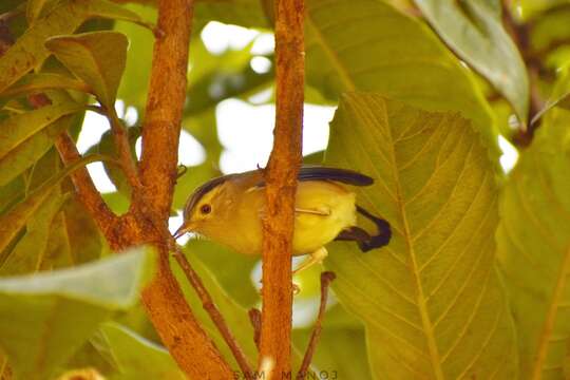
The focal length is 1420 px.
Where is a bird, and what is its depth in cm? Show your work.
Position in the image: (311, 213)
Opposite edges: (185, 211), (387, 222)
Span in pixels = sqrt((387 - 185)**2 + (222 - 211)**2) = 202 px
Actual span ~ 9.0 cm
Depth = focal length * actual span / span in pixels = 1420 * 9.0 / 202 = 63.3 cm
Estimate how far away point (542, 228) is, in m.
0.645
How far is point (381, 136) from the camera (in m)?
0.589
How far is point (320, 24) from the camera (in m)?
0.705
